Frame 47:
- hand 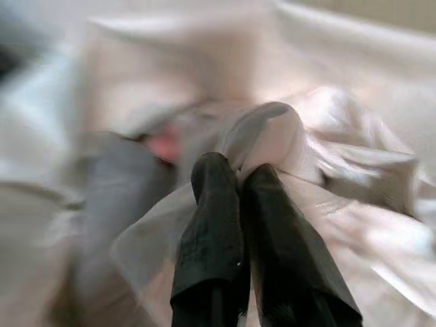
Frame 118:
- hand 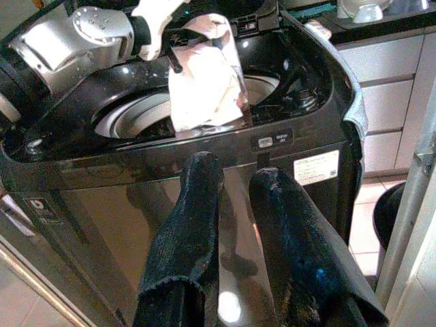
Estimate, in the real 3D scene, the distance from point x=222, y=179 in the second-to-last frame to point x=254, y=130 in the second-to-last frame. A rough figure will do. The actual distance between point x=222, y=179 in the second-to-last frame and point x=254, y=130 in the second-to-last frame is close to 3 cm.
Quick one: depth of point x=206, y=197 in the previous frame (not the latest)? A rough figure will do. The estimated depth of point x=206, y=197 in the previous frame (not the latest) from the camera is 7 cm.
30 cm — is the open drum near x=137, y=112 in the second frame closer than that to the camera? No
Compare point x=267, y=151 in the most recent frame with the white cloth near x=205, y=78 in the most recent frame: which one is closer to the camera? Comparing point x=267, y=151 in the most recent frame with the white cloth near x=205, y=78 in the most recent frame, the nearer to the camera is point x=267, y=151 in the most recent frame.
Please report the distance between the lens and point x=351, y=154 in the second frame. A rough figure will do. Relative to the camera, point x=351, y=154 in the second frame sits at a depth of 35 cm.
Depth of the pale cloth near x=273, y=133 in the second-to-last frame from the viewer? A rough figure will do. Seen from the camera, the pale cloth near x=273, y=133 in the second-to-last frame lies at a depth of 9 cm.
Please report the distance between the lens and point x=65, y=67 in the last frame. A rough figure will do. In camera coordinates, point x=65, y=67 in the last frame has a depth of 28 cm.
